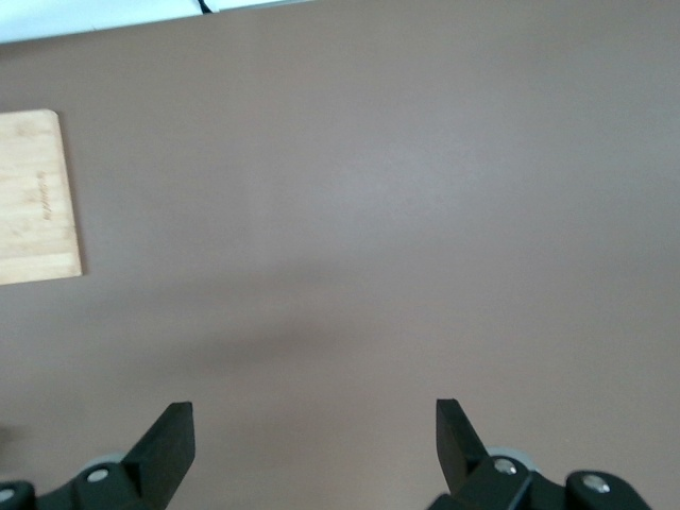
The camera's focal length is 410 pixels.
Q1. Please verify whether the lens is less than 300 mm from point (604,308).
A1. No

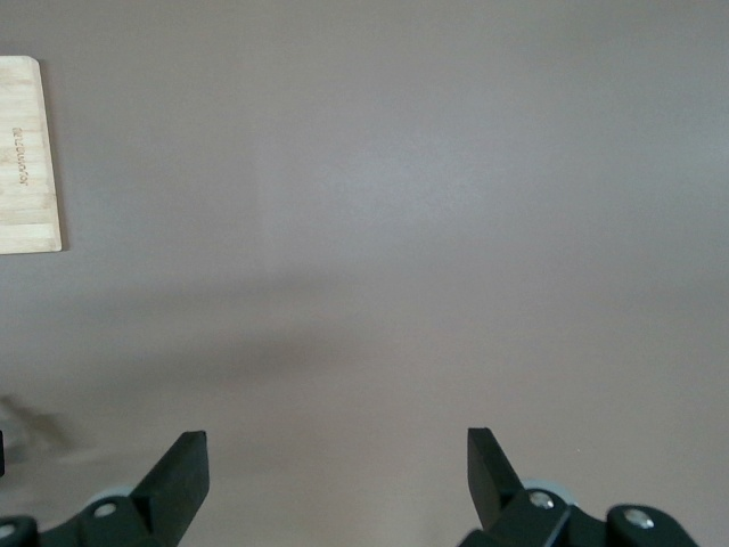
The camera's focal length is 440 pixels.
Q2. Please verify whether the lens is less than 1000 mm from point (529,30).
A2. Yes

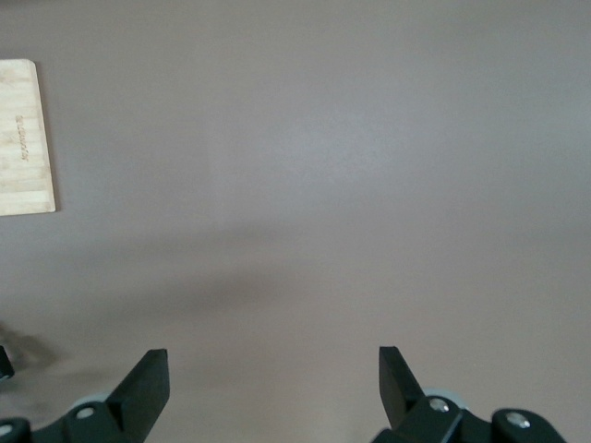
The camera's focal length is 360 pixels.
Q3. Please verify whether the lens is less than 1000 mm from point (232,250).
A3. Yes

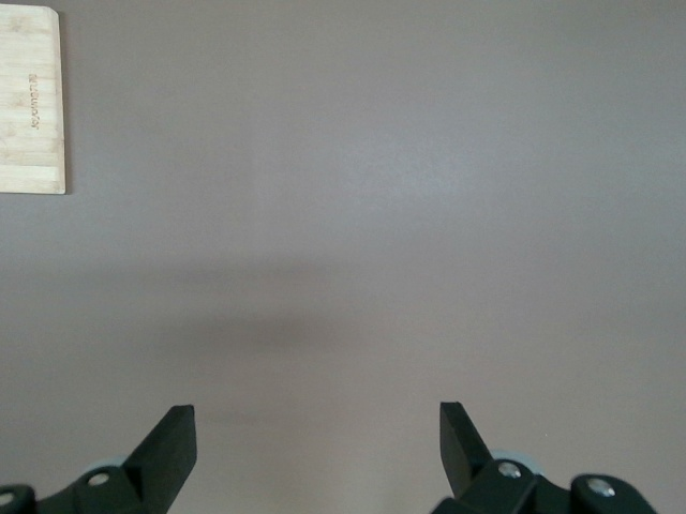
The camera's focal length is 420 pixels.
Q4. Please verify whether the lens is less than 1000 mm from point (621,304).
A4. Yes

